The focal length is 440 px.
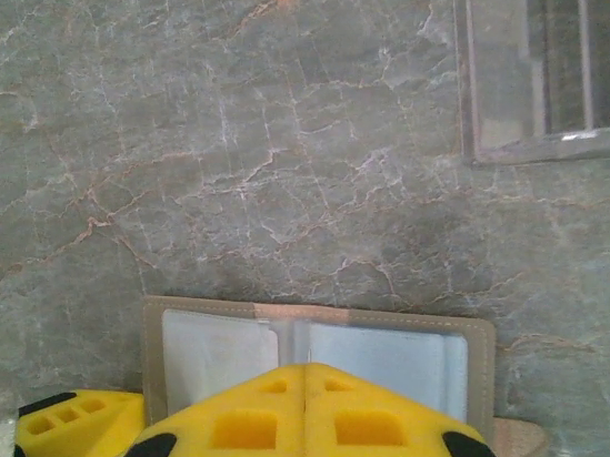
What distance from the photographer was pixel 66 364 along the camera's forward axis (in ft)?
0.776

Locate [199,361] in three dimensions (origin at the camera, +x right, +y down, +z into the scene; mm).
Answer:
(-51, 64, 211)

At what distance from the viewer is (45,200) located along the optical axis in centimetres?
23.6

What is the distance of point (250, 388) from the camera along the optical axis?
0.079 metres

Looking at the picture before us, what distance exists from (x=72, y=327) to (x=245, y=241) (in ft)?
0.369

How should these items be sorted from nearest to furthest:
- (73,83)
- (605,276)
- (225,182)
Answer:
(605,276) → (225,182) → (73,83)

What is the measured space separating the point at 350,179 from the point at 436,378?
0.294 feet

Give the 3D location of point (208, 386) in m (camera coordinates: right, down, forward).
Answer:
(-0.047, 0.076, 0.211)

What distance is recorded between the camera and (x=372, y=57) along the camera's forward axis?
18.3 cm

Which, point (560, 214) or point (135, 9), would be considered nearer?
point (560, 214)

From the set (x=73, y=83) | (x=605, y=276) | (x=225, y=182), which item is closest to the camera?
(x=605, y=276)

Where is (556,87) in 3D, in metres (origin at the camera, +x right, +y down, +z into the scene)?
(0.096, -0.054, 0.164)

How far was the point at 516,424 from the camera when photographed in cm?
17.2

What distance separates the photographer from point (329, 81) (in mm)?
189

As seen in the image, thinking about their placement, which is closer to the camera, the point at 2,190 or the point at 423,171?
the point at 423,171

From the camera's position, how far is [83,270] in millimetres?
230

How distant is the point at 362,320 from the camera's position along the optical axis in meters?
0.185

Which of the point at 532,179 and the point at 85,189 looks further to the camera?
the point at 85,189

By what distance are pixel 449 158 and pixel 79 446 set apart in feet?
0.653

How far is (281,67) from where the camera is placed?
19.5 cm

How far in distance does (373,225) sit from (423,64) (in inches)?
2.75

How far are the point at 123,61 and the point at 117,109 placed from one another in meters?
0.024

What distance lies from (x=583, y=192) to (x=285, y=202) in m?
0.120
